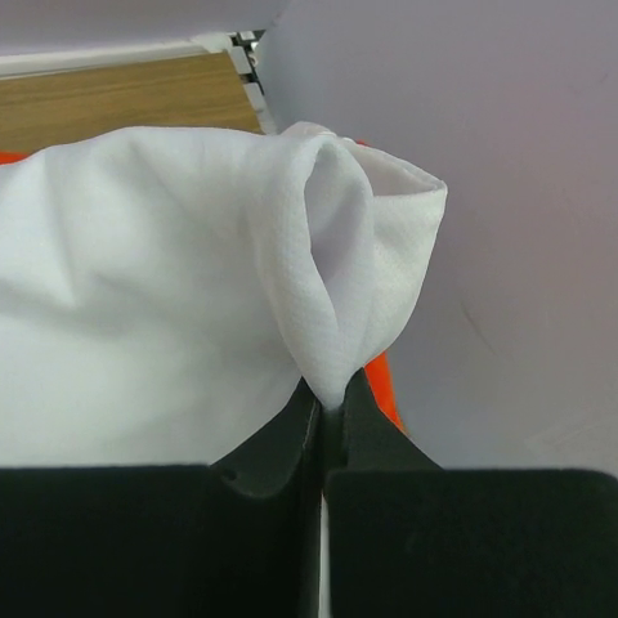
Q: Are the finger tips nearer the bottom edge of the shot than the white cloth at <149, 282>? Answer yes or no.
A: yes
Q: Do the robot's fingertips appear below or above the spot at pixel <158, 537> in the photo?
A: above
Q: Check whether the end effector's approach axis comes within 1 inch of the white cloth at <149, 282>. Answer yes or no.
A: no
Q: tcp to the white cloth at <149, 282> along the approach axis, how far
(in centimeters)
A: 2.3 centimeters
